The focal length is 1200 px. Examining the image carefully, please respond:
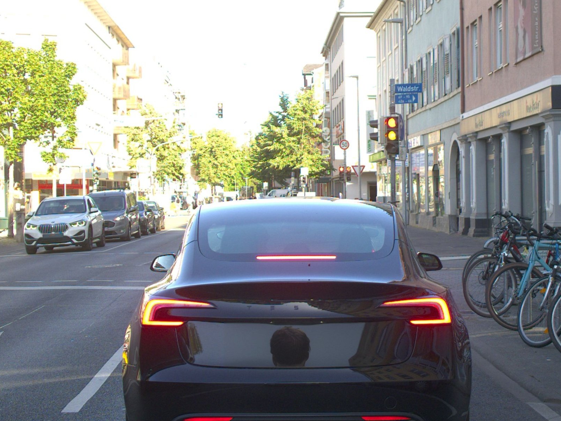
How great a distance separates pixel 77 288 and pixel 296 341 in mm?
13540

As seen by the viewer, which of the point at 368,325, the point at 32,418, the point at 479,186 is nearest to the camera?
the point at 368,325

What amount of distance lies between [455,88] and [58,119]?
18901 mm

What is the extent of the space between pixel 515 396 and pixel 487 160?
94.3ft

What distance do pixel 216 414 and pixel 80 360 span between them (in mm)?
5287

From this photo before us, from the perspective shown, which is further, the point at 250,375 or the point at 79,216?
the point at 79,216

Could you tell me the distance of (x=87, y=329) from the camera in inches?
525

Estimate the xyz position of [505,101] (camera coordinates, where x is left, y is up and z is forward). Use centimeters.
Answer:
(-633, 306, 3378)

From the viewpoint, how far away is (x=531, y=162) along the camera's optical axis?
32216 mm

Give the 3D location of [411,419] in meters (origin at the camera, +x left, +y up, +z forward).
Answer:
(-0.63, -0.99, 5.74)

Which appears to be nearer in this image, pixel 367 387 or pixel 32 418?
pixel 367 387

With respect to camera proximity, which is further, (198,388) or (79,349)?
(79,349)

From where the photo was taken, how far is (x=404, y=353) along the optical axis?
19.1 feet

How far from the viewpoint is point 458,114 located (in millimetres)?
43085

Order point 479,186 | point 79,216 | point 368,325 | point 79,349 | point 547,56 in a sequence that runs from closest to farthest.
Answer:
point 368,325, point 79,349, point 547,56, point 79,216, point 479,186

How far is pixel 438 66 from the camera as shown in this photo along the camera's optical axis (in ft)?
157

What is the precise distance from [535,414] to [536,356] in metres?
2.73

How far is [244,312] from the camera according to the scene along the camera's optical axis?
5688 millimetres

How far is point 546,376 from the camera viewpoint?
974 cm

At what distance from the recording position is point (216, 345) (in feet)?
18.7

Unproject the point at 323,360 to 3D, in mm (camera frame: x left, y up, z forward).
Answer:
(-206, -706, 5699)

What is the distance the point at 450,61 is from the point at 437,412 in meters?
40.1

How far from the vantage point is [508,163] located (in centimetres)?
3501
